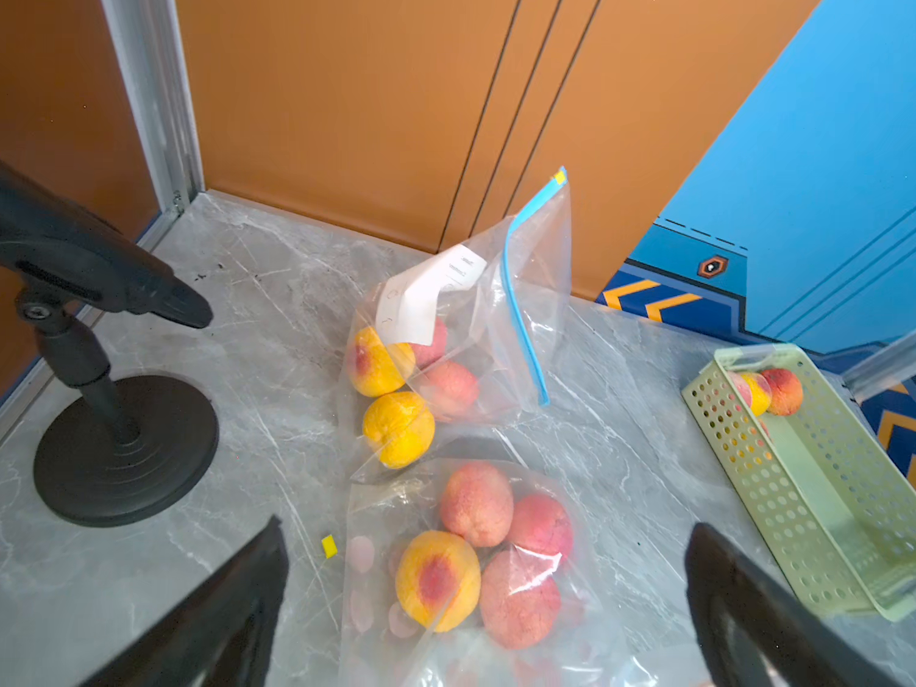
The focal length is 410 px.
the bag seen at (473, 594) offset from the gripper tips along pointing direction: 13 cm
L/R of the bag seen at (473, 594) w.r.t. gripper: left
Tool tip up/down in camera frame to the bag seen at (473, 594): down
